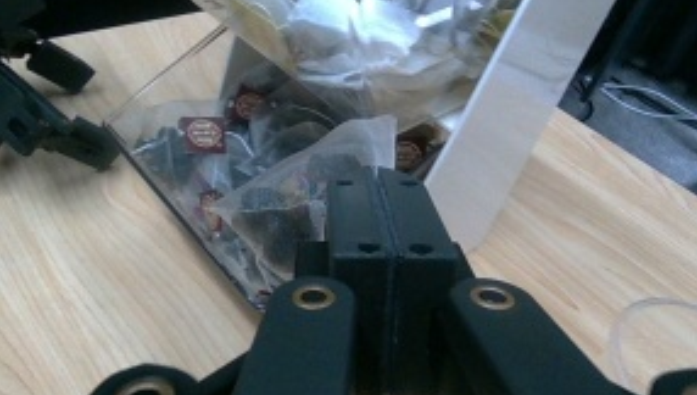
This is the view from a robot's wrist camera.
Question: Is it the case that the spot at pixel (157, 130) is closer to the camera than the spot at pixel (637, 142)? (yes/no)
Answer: yes

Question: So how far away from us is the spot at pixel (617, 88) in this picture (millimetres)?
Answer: 1874

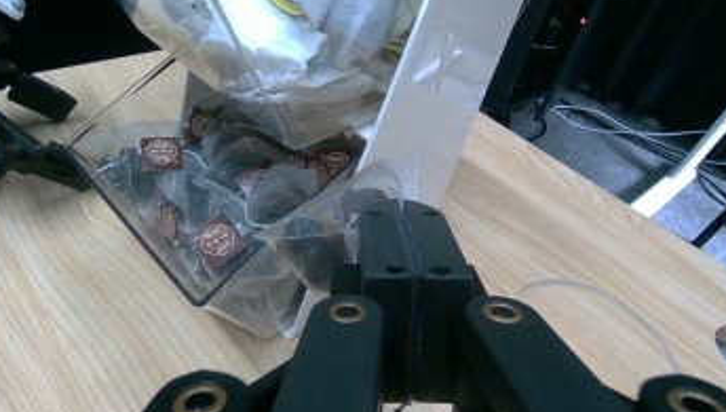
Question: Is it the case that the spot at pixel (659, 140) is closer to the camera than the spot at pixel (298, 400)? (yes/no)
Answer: no

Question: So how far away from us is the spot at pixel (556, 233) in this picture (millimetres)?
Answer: 375

